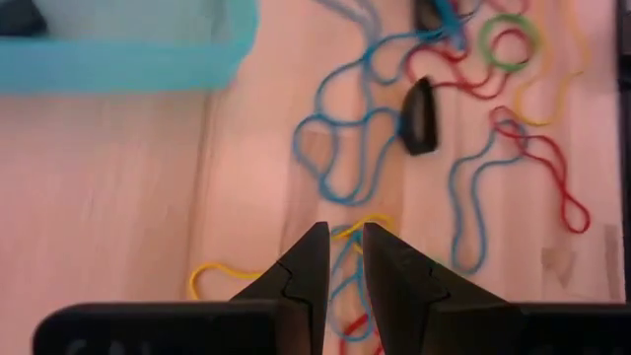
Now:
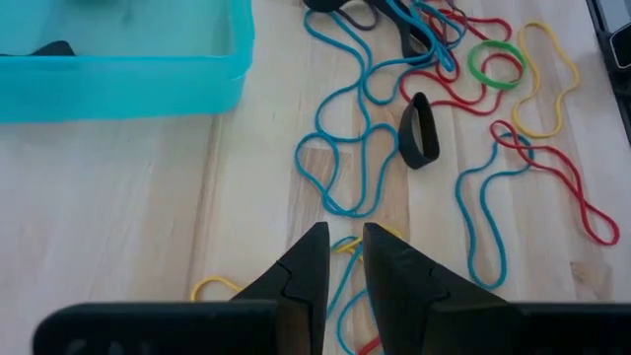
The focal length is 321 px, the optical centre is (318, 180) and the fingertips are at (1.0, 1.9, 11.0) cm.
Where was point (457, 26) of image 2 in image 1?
out of view
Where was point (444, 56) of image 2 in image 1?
[455, 31]
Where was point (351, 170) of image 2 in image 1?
[350, 155]
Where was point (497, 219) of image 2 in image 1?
[484, 208]
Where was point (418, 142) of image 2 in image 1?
[419, 128]
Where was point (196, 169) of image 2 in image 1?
[190, 150]
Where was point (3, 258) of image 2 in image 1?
out of view
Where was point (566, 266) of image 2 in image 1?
[538, 252]
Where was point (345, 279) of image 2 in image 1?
[338, 264]
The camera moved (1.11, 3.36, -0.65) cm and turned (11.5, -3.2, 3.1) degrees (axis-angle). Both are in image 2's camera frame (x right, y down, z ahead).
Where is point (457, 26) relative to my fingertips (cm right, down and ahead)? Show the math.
In image 1: out of view, so can't triangulate
Depth ≈ 28.4 cm
Right of the camera ≈ 12.5 cm
Down from the camera ≈ -13.8 cm
Offset = (right, down, depth) - fingertips = (12.5, -13.8, 28.4) - (1.0, 1.9, 11.0) = (11.5, -15.7, 17.4) cm
Between the fingers? no
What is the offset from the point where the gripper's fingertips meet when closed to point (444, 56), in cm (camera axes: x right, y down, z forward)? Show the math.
In image 1: (455, 31)
Lens distortion: small
Without the rotation = (455, 31) rotated by (-11.5, 3.2, -3.1) degrees = (460, 94)
Parallax in y = 94 - 56 = 38 px
Pixels from centre = 94 - 180 = -86 px
Depth = (focal length * move down - pixels from centre * move ahead) / parallax = (321 * 3.36 - (-86) * (-0.65)) / 38 = (1078.56 - 55.9) / 38 = 1022.66 / 38 = 26.9 cm
Right of the camera ≈ 10.6 cm
Down from the camera ≈ -10.5 cm
Offset = (right, down, depth) - fingertips = (10.6, -10.5, 26.9) - (1.0, 1.9, 11.0) = (9.6, -12.4, 15.9) cm
Between the fingers? no
